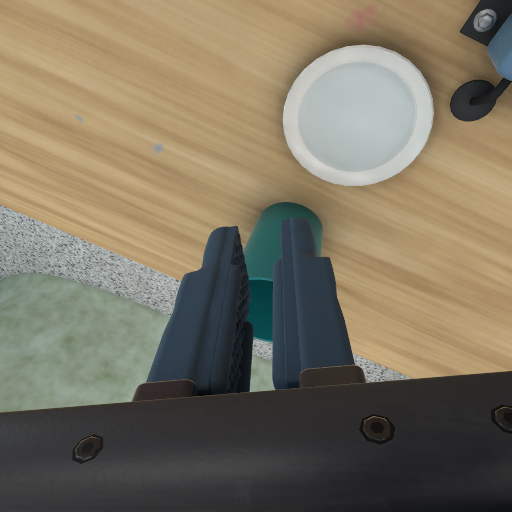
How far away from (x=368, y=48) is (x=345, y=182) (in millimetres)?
126

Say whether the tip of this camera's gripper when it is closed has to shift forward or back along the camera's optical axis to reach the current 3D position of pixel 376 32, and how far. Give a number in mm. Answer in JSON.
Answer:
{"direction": "forward", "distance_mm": 180}

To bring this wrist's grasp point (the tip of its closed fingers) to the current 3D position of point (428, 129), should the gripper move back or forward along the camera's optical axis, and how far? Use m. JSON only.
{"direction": "forward", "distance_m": 0.206}

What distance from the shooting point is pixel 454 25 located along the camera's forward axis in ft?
1.044

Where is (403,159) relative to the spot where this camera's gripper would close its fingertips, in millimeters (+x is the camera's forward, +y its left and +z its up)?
(233, -136, 91)

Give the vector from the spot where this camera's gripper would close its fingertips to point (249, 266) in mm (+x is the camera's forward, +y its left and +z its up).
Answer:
(232, 9, -10)

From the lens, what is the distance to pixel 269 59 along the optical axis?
366 millimetres

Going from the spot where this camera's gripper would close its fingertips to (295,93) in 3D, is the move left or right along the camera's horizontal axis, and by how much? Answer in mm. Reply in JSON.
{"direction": "right", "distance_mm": 32}

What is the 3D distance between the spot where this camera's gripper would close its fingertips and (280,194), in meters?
0.315

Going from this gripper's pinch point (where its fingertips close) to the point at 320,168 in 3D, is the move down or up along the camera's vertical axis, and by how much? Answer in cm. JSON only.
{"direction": "up", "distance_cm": 8.8}

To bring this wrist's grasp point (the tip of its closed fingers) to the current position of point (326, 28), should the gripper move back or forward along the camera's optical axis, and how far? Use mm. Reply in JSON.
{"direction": "forward", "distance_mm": 186}

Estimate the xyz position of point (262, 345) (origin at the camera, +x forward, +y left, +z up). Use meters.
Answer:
(2.064, -0.033, -0.450)

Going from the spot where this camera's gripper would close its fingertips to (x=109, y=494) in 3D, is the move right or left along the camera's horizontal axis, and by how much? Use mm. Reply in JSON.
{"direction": "left", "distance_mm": 23}

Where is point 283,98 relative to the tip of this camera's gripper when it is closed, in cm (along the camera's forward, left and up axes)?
(23.3, -2.3, 14.8)

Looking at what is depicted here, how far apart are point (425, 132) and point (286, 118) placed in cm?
12.5

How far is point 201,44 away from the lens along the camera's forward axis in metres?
0.371

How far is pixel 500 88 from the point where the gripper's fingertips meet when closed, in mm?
271

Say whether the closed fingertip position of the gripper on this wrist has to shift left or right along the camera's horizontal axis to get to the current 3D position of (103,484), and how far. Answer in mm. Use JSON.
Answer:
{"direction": "left", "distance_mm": 25}

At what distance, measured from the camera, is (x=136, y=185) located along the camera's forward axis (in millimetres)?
499

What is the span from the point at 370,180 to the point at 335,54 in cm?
12.4
